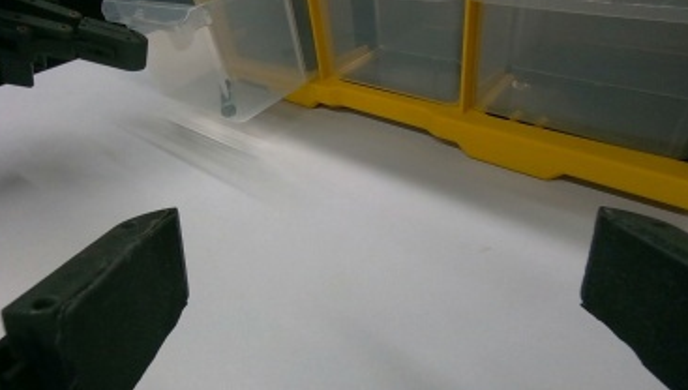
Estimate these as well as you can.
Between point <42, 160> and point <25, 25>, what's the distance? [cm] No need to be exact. Approximately 14 cm
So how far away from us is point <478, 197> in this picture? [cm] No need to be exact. Approximately 23 cm
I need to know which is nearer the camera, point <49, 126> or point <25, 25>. Point <25, 25>
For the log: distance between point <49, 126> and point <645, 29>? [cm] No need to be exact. Approximately 47 cm
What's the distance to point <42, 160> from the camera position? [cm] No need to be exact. Approximately 34 cm
